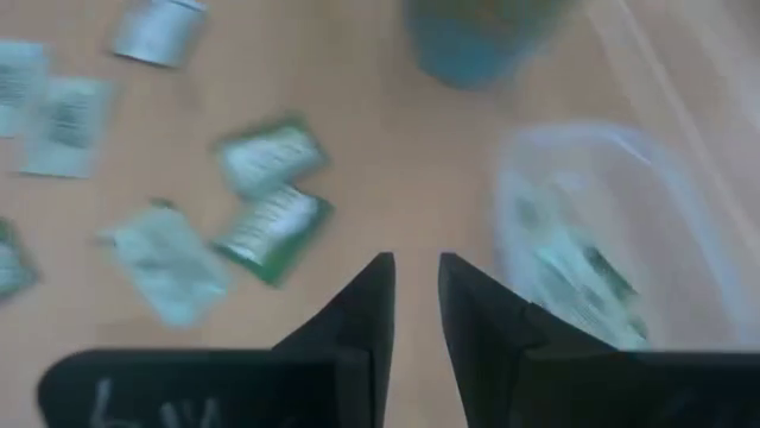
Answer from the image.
The gripper is over the green packet located at column 270, row 233 and must go to the white packet located at column 21, row 54. Which way across the image should it move, right or left? Answer in JSON.
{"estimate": "left"}
Would a robot that believes the white packet located at column 21, row 54 is further right than the green packet located at column 270, row 233 in this view be mistaken? Answer in JSON.
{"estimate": "yes"}
